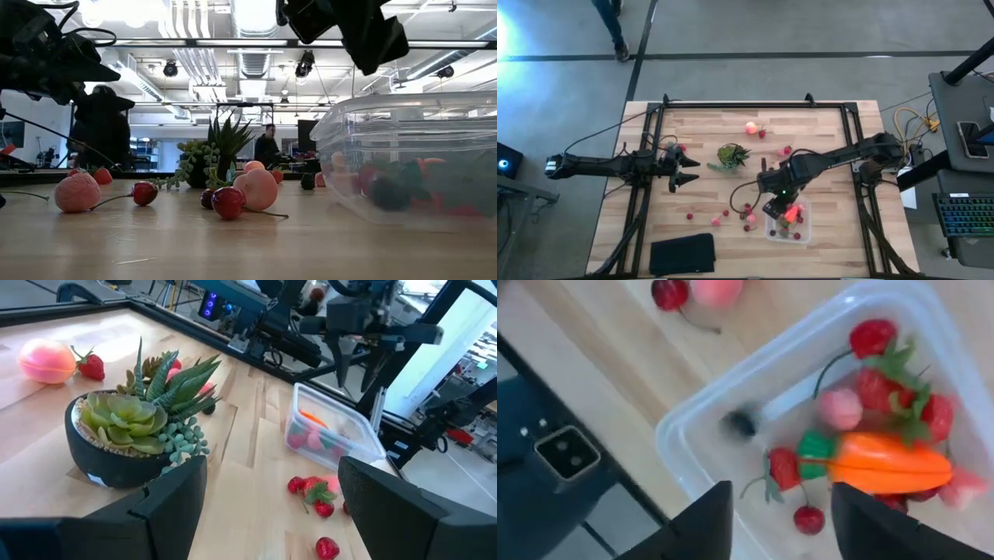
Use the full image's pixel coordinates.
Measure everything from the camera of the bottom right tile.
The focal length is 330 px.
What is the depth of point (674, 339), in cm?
24.4
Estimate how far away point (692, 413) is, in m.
0.20
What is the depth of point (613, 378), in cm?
27.8
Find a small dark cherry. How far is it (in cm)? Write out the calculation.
Pixel: (810, 519)
Opposite edges: (795, 515), (824, 525)
Size in pixels = sqrt((824 - 795)**2 + (525 - 515)**2) = 31 px
Physical size ~ 2.4 cm
Depth = focal length * physical size / size in pixels = 330 * 2.4 / 31 = 25.5 cm
